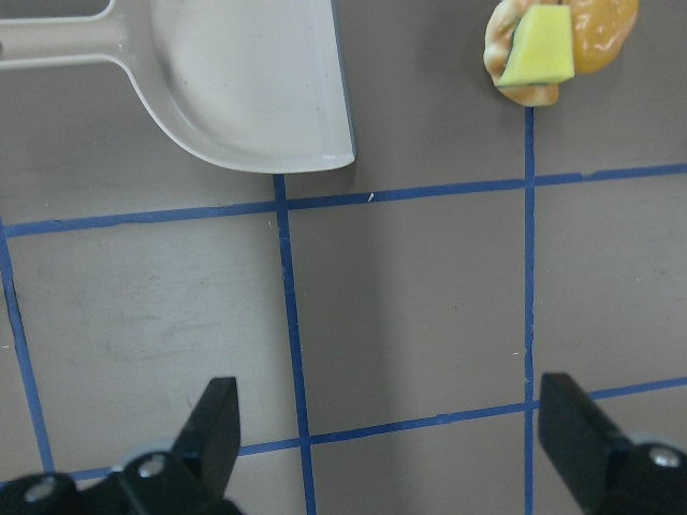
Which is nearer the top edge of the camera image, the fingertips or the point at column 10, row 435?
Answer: the fingertips
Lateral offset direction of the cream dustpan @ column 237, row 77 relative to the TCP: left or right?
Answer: left
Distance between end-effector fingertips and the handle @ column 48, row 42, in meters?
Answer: about 0.328 m
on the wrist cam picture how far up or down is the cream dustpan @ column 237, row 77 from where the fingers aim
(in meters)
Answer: up: 0.131 m
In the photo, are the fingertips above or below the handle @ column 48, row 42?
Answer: below
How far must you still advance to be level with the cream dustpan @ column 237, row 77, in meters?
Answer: about 0.289 m
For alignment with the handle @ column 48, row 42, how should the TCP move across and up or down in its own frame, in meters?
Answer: left: 0.218 m, up: 0.142 m
